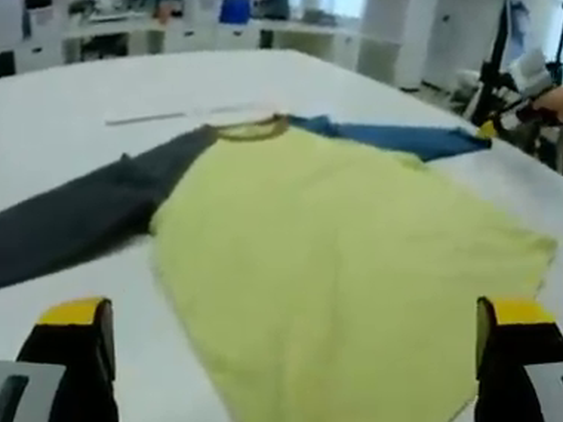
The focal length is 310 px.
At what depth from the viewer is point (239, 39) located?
222.3cm

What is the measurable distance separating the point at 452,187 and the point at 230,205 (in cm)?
28.4

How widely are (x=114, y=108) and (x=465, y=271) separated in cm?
56.7

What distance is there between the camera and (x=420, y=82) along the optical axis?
401.1 centimetres

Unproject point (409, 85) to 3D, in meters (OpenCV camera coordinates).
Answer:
(1.805, -1.731, 3.892)

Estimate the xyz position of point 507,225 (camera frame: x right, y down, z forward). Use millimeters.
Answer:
(270, 27, 308)

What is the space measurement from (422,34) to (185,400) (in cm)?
463.7

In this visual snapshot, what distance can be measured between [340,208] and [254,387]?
199 mm

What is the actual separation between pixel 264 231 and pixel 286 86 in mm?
496

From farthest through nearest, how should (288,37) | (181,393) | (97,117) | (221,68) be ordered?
(288,37)
(221,68)
(97,117)
(181,393)

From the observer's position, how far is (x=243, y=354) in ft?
0.594

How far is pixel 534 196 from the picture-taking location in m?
0.378

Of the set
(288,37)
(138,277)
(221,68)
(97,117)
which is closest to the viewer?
(138,277)

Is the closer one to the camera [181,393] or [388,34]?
[181,393]

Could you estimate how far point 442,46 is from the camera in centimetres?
370.1

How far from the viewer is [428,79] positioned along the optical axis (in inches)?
161.08

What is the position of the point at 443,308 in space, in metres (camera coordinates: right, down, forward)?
(0.125, 0.081, 0.216)

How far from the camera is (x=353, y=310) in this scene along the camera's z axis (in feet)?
0.705

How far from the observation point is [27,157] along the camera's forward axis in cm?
32.4

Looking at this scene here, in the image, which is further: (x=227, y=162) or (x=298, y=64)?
(x=298, y=64)

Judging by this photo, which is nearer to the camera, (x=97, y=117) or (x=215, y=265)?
(x=215, y=265)

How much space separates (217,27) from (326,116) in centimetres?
211.6

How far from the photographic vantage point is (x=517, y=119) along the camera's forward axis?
0.399m
